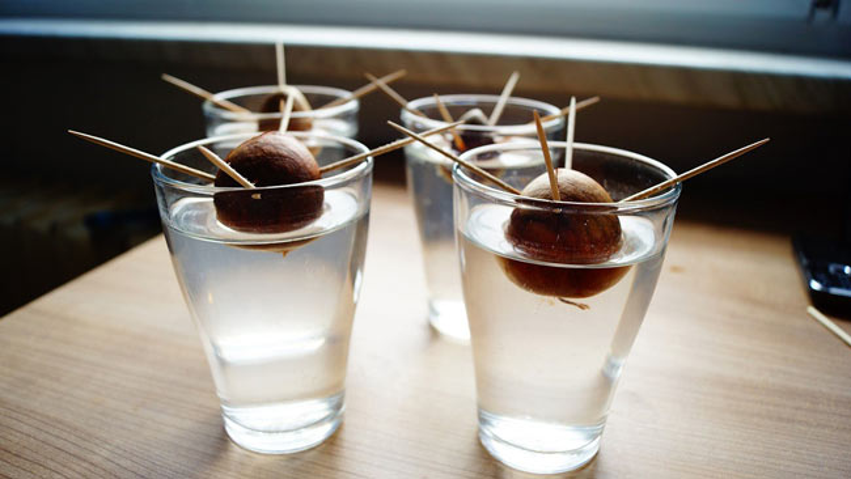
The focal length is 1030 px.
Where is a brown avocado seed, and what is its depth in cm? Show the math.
Position in the image: (564, 240)
Edges: (561, 296), (568, 169)
Span in pixels = √((568 - 561)² + (296 - 169)²) = 127 px
Actual span ≈ 4.3 cm
Distance from the camera = focal length × actual span / span in pixels = 1030 × 4.3 / 127 = 34.9 cm
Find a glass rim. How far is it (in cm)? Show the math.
Position in the image: (578, 206)
Edges: (452, 174), (680, 190)
Span in pixels = √((680 - 452)² + (190 - 174)²) = 229 px
Actual span ≈ 7.8 cm
Distance from the camera = focal length × actual span / span in pixels = 1030 × 7.8 / 229 = 35.1 cm
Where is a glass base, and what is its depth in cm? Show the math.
Position in the image: (538, 444)
Edges: (479, 436), (597, 450)
Span in pixels = √((597 - 479)² + (450 - 436)²) = 119 px
Actual span ≈ 4.4 cm
Distance from the camera = focal length × actual span / span in pixels = 1030 × 4.4 / 119 = 38.1 cm
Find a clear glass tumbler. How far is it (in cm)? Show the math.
Position in the image: (555, 301)
Edges: (526, 469), (584, 144)
Span in pixels = √((584 - 526)² + (469 - 144)²) = 330 px
Actual span ≈ 11.7 cm
Distance from the camera = focal length × actual span / span in pixels = 1030 × 11.7 / 330 = 36.5 cm
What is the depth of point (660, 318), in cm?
50.0
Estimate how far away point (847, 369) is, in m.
0.455
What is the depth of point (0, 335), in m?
0.469
